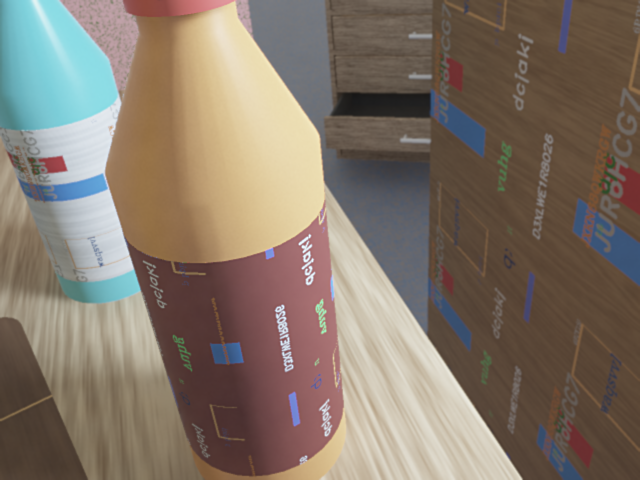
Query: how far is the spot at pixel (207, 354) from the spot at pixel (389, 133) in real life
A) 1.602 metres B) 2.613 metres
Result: A)
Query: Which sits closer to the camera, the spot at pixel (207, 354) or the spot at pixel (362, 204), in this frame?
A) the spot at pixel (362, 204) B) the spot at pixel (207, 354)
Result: B)
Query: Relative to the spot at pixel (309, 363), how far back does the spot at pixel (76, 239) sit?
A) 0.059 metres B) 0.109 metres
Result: B)
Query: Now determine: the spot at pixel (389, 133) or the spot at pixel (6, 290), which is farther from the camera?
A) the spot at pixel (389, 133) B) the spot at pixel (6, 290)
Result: A)
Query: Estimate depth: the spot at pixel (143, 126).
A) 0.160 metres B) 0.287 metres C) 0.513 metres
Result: A)
